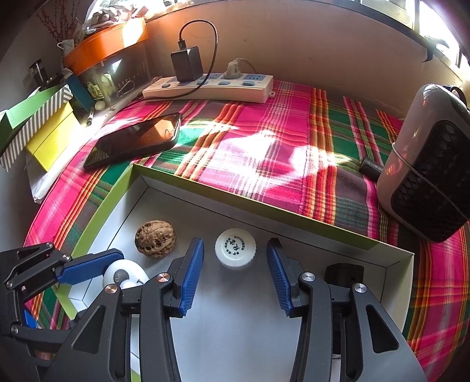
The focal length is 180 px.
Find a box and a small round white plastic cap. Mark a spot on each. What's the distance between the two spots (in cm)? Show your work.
Box: pixel (206, 191), depth ≈ 12.6 cm
Small round white plastic cap: pixel (235, 247), depth ≈ 11.2 cm
Gap across the image ≈ 4.1 cm
Depth gap = 12.6 − 11.2 = 1.4 cm
Total distance = √(gap across the image² + depth gap²) = √(4.1² + 1.4²) = 4.3 cm
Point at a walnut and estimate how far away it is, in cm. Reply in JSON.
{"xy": [155, 239], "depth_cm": 11.3}
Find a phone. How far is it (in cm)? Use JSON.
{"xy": [135, 140], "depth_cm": 21.0}
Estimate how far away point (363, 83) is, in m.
0.240
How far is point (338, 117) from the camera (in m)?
0.223
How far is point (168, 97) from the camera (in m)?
0.289
